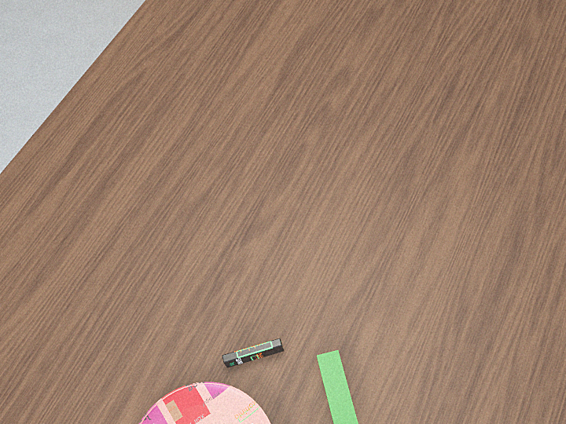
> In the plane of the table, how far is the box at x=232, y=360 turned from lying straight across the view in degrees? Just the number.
15
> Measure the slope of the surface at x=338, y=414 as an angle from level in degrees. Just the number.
0
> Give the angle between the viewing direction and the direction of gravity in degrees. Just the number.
29
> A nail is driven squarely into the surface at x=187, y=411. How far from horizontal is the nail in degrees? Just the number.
89
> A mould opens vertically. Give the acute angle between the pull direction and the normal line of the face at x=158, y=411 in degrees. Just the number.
24
